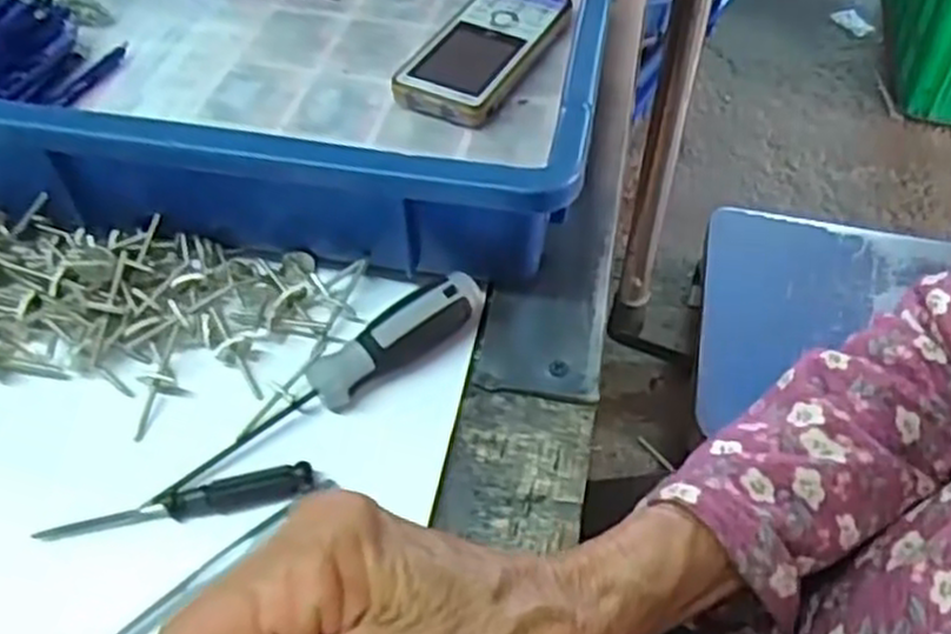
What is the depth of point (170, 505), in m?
0.30
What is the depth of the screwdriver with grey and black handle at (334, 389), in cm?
33.6
